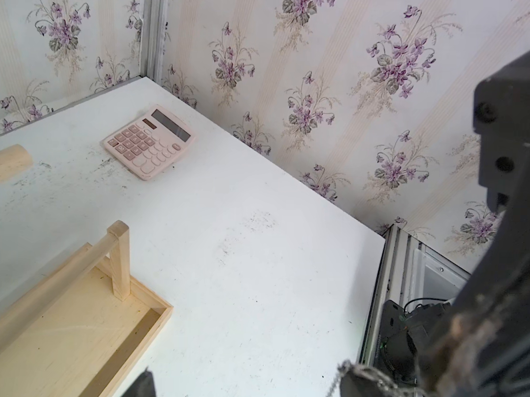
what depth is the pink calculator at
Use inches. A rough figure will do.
24 inches
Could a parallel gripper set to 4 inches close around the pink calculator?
Nope
